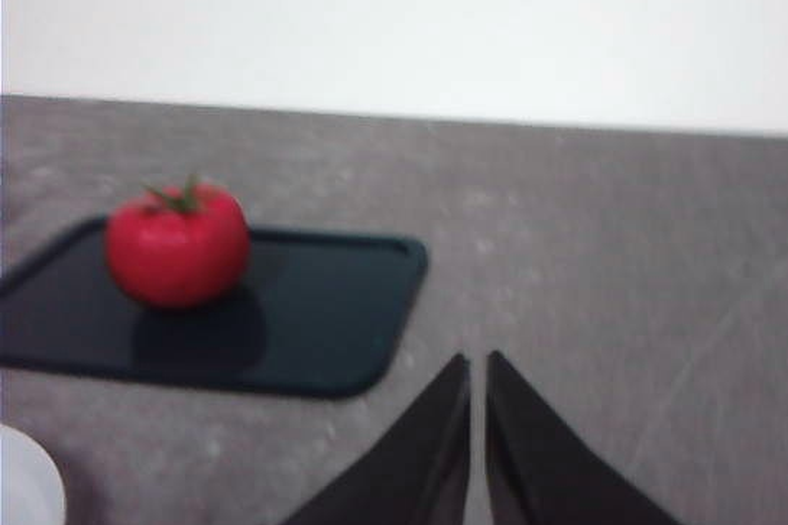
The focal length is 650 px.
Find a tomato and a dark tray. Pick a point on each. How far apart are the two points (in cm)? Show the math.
Tomato: at (178, 242), depth: about 36.7 cm
Dark tray: at (310, 324), depth: about 38.8 cm
Difference in the image plane: about 8.4 cm
Depth difference = 38.8 - 36.7 = 2.1 cm
Straight-line distance = sqrt(difference in the image plane^2 + depth difference^2) = sqrt(8.4^2 + 2.1^2) = 8.7 cm
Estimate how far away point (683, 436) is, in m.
0.32
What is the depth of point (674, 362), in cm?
36.8
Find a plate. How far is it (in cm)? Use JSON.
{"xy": [31, 480], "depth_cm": 28.0}
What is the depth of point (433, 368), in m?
0.36
